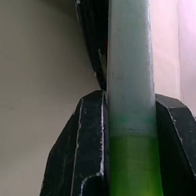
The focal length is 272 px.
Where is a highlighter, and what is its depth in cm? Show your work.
Pixel: (129, 58)
Opposite edges: (107, 98), (154, 94)
Apparent size = √((154 - 107)² + (98 - 94)²) = 47 px
Actual size ≈ 1.6 cm
Depth = focal length · actual size / apparent size = 272 · 1.6 / 47 = 9.3 cm
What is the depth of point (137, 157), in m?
0.08
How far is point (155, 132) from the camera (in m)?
0.09
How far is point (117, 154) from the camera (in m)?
0.08
